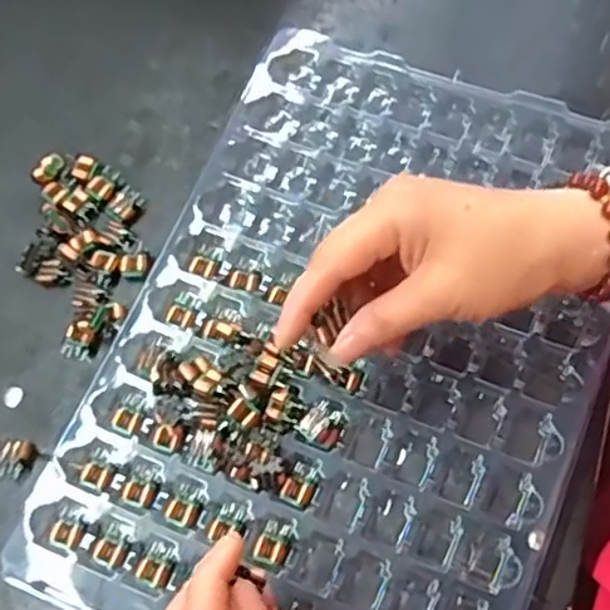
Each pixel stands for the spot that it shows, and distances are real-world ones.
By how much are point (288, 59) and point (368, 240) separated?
19.2 cm

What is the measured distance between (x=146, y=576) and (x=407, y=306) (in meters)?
0.180

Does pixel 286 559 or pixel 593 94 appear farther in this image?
pixel 593 94

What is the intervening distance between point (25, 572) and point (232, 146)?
0.247m

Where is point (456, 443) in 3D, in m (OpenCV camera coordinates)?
(0.073, 0.067, 0.333)

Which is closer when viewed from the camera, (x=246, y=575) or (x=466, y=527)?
(x=246, y=575)

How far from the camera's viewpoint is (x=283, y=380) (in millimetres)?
356

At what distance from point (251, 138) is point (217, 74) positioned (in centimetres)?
6.7

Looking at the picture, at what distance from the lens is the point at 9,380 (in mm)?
396

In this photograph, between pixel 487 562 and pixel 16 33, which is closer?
pixel 487 562

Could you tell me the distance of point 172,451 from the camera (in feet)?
1.171

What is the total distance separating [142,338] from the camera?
376 mm

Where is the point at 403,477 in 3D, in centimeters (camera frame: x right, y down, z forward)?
(4.9, 8.6, 34.4)

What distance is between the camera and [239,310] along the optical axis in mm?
380

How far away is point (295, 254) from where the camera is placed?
1.282ft

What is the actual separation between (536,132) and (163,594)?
0.313 meters

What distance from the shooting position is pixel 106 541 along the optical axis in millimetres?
343

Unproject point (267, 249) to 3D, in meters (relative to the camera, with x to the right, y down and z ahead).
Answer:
(-0.019, -0.030, 0.394)

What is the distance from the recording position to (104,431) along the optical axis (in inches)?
14.26

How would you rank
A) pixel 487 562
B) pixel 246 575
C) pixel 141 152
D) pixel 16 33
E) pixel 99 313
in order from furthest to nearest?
pixel 16 33 > pixel 141 152 > pixel 99 313 > pixel 487 562 > pixel 246 575

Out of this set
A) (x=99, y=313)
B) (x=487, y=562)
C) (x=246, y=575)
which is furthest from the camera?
(x=99, y=313)

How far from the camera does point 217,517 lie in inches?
13.53

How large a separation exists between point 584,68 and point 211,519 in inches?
12.83
